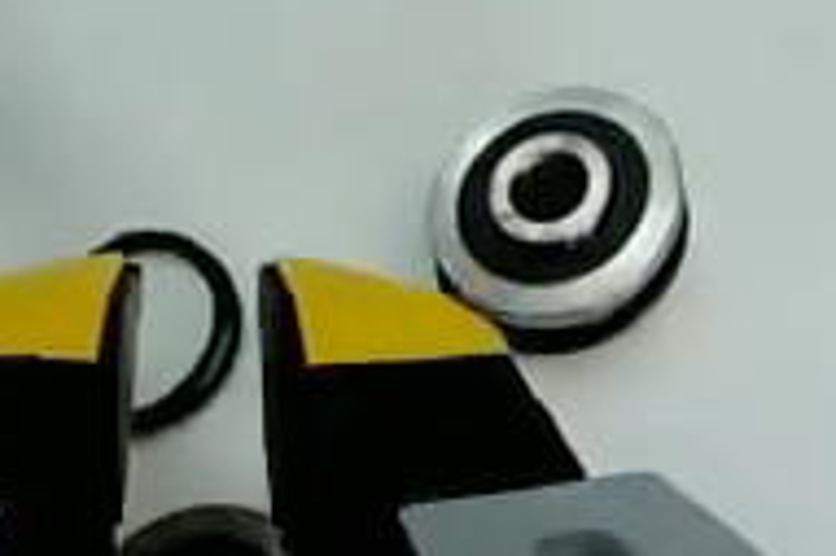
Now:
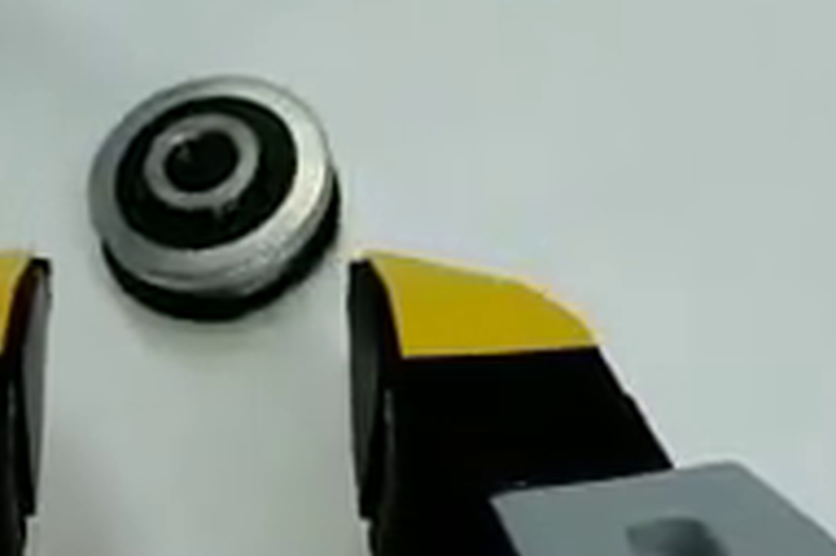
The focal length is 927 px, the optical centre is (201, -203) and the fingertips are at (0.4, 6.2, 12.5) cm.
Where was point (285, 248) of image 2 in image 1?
[644, 271]
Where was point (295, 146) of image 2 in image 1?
[646, 160]
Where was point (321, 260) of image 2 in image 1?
[672, 277]
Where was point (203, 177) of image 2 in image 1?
[553, 204]
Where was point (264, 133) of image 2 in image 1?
[613, 149]
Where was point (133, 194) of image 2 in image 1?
[478, 230]
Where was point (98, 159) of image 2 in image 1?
[432, 196]
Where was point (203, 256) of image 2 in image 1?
[561, 289]
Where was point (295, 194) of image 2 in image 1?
[651, 213]
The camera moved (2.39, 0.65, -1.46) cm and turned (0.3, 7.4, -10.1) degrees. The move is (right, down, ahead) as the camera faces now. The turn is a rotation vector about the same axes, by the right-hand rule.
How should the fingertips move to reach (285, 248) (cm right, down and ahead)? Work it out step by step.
Same point in image 1: (644, 271)
Lens distortion: too large to triangulate
Depth ~ 13.2 cm
Right of the camera ~ 1.3 cm
Down from the camera ~ 7.0 cm
From the fingertips = (right, down, depth) - fingertips = (1.3, 7.0, 13.2) - (0.4, 6.2, 12.5) = (0.9, 0.8, 0.7) cm
Between the fingers? maybe
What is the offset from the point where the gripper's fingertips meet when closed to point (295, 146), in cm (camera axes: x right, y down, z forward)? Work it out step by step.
Same point in image 1: (646, 160)
Lens distortion: too large to triangulate
Depth ~ 14.3 cm
Right of the camera ~ 1.5 cm
Down from the camera ~ 5.7 cm
From the fingertips = (right, down, depth) - fingertips = (1.5, 5.7, 14.3) - (0.4, 6.2, 12.5) = (1.1, -0.5, 1.8) cm
Between the fingers? no
